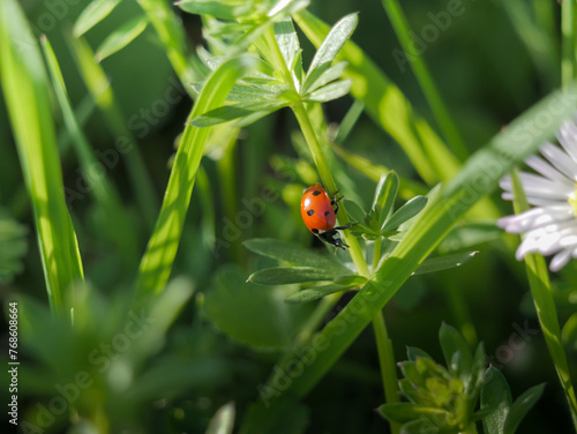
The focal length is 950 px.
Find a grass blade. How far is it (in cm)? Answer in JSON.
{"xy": [182, 184], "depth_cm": 11.9}
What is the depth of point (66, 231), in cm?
12.1
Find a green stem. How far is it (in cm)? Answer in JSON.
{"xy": [329, 185], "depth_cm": 11.7}
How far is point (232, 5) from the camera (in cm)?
10.9
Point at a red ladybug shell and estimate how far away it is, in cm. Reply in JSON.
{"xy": [317, 209], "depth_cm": 12.2}
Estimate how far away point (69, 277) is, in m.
0.120
